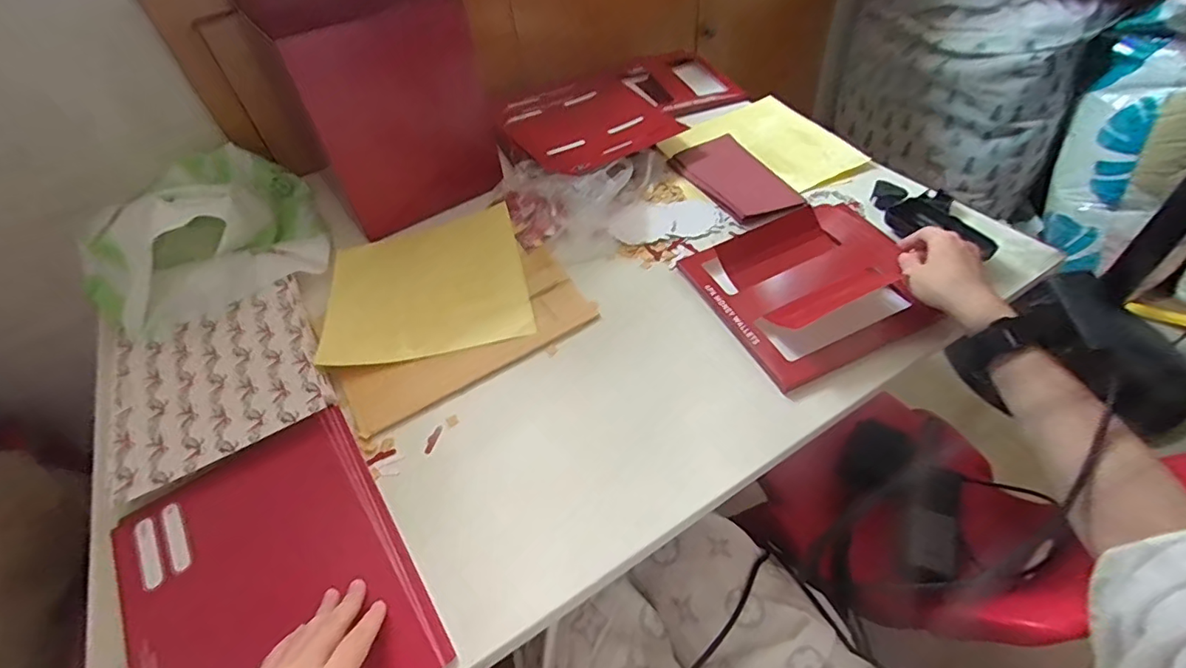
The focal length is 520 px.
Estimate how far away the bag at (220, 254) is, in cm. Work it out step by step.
Edge pixels: (84, 285), (310, 189)
True size ≈ 28.1 cm
Size in pixels = √((310 - 84)² + (285 - 189)²) = 246 px
Depth = focal length × true size / size in pixels = 520 × 28.1 / 246 = 59.4 cm
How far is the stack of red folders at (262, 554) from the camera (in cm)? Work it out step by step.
Edge pixels: (124, 650), (455, 652)
True size ≈ 24.6 cm
Size in pixels = √((455 - 124)² + (652 - 650)²) = 331 px
Depth = focal length × true size / size in pixels = 520 × 24.6 / 331 = 38.6 cm
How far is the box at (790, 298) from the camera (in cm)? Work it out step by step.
Edge pixels: (726, 327), (897, 245)
True size ≈ 19.7 cm
Size in pixels = √((897 - 726)² + (327 - 245)²) = 190 px
Depth = focal length × true size / size in pixels = 520 × 19.7 / 190 = 53.9 cm
